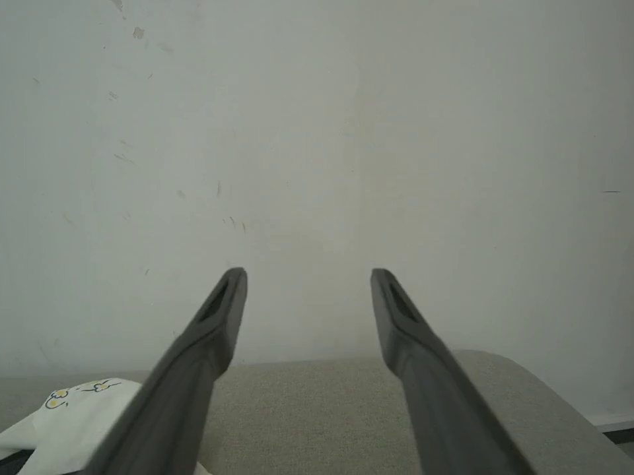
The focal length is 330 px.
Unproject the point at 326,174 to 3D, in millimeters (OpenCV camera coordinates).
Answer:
(13, -101, 527)

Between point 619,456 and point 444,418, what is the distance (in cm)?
39.8

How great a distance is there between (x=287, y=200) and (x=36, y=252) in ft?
1.473

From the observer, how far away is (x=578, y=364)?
0.617 meters

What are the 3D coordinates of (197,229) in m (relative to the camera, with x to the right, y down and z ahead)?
(-0.203, -0.012, 0.545)

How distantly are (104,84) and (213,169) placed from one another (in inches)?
8.24

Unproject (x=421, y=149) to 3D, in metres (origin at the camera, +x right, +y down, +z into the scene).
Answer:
(0.163, -0.139, 0.520)

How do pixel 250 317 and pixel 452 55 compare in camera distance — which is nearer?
pixel 452 55

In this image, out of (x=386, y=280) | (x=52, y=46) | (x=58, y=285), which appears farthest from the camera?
(x=58, y=285)

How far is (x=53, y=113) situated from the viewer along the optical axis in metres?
0.498

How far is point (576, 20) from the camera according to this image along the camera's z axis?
48.0 centimetres

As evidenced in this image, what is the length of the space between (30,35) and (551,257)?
91.4 cm

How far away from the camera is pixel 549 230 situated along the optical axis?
55.1cm

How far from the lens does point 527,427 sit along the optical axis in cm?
34.3

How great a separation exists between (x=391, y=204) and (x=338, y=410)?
316 mm

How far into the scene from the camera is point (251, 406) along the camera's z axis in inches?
15.06

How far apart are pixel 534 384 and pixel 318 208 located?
383mm

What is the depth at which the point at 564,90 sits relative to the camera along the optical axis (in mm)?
501

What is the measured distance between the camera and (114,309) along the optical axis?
576 millimetres

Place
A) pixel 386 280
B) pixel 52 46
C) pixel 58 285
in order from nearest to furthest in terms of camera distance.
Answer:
pixel 386 280
pixel 52 46
pixel 58 285

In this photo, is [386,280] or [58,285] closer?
[386,280]

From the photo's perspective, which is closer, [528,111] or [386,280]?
[386,280]

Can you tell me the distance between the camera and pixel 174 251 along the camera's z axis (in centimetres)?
55.3
